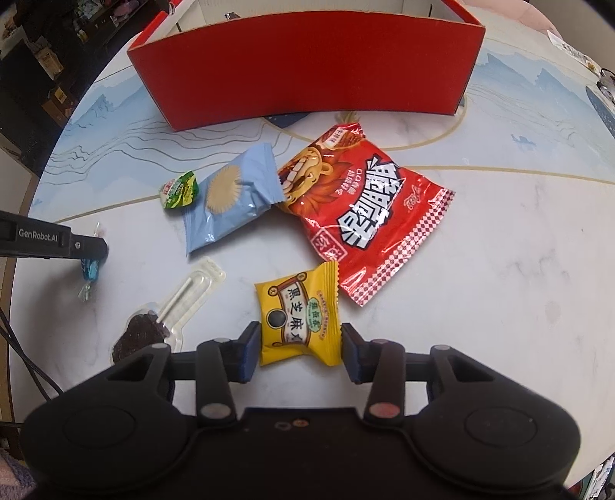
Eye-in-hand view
- Estimate how far from the lens the yellow snack packet is. It may not be in the frame, in which case answer "can't see it".
- 0.141 m
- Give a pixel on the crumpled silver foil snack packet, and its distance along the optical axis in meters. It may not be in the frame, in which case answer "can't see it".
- can't see it
- Where in the image can you see the pale blue biscuit packet? It may not be in the frame, in which case answer "can't see it".
- (x=231, y=196)
- Find the depth of the point at (x=101, y=269).
- 0.206 m
- Can the camera see the red box right now? (yes/no)
- Yes
